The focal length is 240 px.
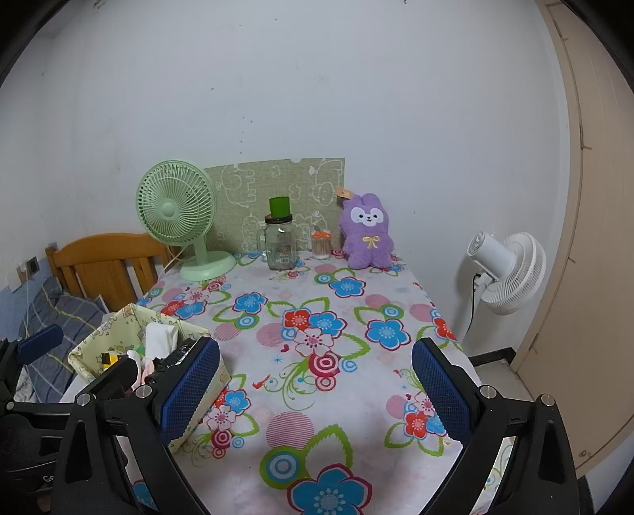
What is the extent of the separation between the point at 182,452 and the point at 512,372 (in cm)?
157.8

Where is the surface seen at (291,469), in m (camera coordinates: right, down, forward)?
(-0.025, 0.217, 0.201)

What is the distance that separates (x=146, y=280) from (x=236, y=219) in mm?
452

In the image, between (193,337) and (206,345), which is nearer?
(206,345)

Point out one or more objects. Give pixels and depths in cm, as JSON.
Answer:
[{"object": "white floor fan", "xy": [503, 269], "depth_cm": 59.0}, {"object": "purple plush rabbit", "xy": [367, 233], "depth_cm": 61.8}, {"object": "pale yellow fabric box", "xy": [115, 337], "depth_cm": 28.8}]

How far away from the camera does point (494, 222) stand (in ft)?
2.36

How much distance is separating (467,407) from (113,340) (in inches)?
17.42

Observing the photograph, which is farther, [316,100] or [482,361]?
[482,361]

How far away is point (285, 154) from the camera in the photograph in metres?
0.64

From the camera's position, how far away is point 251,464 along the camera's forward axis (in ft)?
0.67

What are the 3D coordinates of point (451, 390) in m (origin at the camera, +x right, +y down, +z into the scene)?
(0.050, 0.044, 0.072)

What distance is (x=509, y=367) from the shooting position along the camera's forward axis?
1.03 meters

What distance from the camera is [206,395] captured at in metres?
0.26

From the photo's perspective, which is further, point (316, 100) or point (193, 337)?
point (316, 100)

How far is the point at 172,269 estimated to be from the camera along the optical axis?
2.202 ft

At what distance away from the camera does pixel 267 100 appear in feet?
1.85

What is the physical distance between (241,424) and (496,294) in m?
0.76

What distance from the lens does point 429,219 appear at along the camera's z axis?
0.73 m
